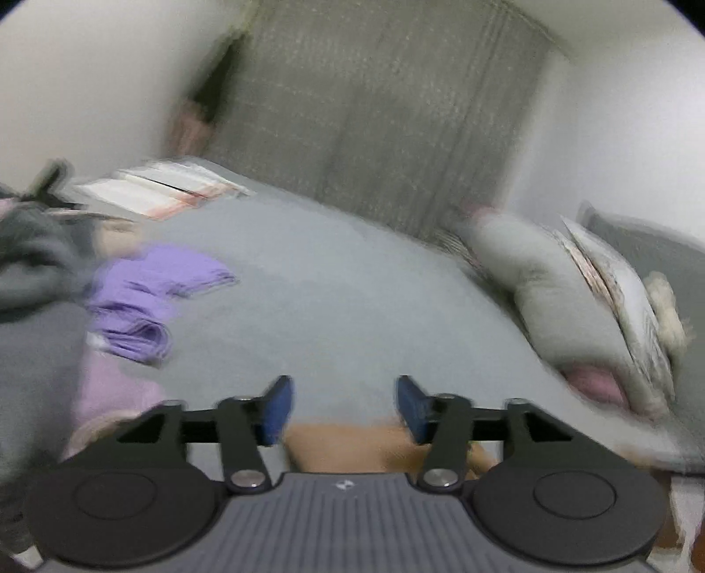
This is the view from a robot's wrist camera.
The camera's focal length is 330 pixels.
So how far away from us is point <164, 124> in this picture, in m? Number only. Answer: 1.795
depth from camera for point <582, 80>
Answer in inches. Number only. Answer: 62.1
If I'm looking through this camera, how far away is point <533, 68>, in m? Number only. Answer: 1.857
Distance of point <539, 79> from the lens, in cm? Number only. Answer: 189.6
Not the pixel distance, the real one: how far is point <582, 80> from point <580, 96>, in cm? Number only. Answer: 16.1
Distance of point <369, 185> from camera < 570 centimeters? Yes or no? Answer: Yes
